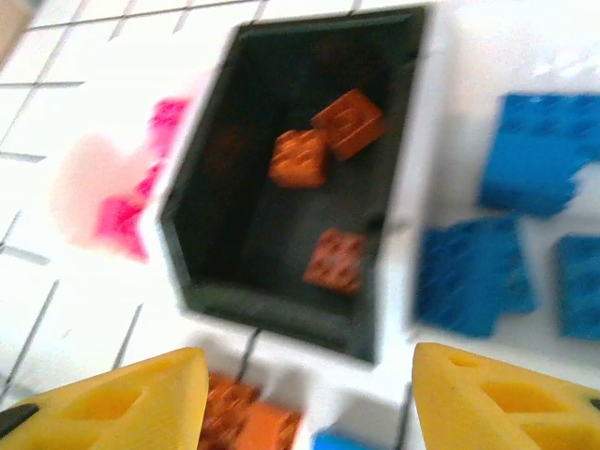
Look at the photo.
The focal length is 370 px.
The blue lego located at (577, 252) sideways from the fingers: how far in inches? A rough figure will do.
5 to the right
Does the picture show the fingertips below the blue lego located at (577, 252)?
yes
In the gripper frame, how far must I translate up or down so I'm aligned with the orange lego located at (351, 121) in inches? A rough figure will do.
1 up
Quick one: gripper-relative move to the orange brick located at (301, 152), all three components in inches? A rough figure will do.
0 to the left; 0 up; 7 forward
